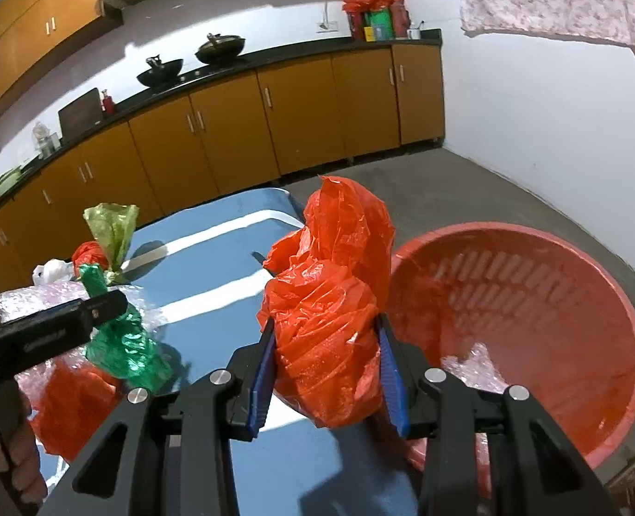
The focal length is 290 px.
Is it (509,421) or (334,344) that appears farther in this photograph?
(334,344)

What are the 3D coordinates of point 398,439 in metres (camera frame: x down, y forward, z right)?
(0.109, 0.141, 0.047)

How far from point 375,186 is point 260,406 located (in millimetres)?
1503

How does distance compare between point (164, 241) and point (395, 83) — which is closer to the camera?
point (164, 241)

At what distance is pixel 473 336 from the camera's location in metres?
0.353

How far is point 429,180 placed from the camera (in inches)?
56.98

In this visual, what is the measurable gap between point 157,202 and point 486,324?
1725 mm

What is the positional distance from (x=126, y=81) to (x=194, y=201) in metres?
1.129

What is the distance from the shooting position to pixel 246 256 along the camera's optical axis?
0.313 meters

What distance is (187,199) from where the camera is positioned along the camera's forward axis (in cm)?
156.1

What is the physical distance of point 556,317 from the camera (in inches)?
9.81

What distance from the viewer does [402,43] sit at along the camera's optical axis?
1.293 m

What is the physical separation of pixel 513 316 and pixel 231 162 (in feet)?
5.091

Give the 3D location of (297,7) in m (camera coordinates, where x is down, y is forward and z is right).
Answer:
(-1.778, 1.442, -0.167)

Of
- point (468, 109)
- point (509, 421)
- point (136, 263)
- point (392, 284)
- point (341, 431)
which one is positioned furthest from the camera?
point (468, 109)

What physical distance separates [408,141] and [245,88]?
108.3cm

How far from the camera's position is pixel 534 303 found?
279 mm

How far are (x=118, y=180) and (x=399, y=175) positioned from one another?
1.658 m

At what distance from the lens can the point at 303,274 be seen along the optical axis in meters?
0.121

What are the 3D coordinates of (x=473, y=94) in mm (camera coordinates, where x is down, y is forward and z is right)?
(-958, 1292, 909)

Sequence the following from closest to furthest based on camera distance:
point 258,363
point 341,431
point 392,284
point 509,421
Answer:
point 509,421, point 258,363, point 341,431, point 392,284

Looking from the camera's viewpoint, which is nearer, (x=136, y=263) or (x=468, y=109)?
(x=136, y=263)

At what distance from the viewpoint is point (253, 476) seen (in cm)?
13.5
